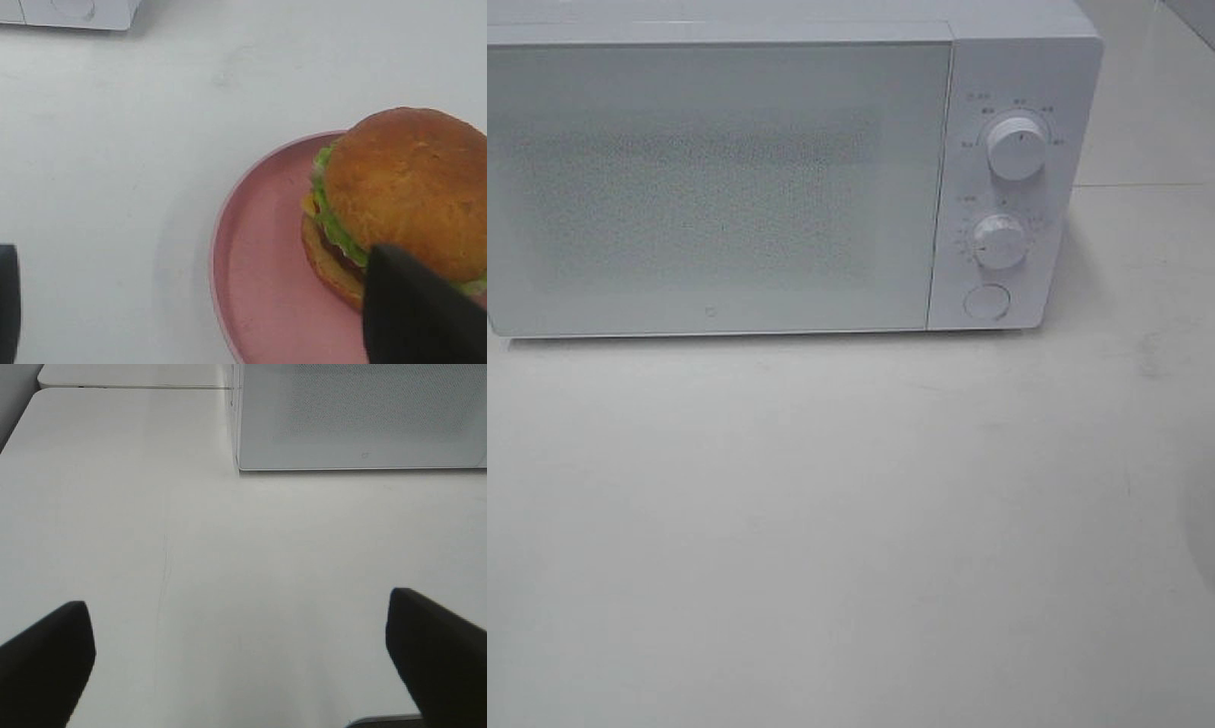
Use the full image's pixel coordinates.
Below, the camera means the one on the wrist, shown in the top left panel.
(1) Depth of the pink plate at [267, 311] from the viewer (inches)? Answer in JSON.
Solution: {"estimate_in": 14.7}
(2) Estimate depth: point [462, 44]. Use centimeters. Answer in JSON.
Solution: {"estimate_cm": 53.1}
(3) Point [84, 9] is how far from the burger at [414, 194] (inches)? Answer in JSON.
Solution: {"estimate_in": 12.7}
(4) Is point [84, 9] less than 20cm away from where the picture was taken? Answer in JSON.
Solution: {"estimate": false}
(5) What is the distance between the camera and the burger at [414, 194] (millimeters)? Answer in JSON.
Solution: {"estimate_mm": 305}
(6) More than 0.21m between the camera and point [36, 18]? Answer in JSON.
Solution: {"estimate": true}
